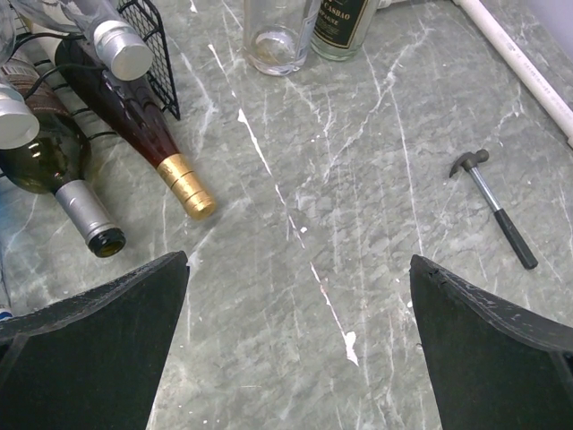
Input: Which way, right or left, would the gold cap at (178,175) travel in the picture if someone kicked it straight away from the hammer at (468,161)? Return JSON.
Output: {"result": "left"}
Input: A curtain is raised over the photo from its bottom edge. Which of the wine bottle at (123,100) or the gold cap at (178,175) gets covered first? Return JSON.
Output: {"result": "the gold cap"}
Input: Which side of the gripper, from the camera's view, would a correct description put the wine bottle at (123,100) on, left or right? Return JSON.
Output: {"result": "left"}
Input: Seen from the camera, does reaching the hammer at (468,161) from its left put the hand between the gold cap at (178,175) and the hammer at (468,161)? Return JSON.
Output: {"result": "yes"}
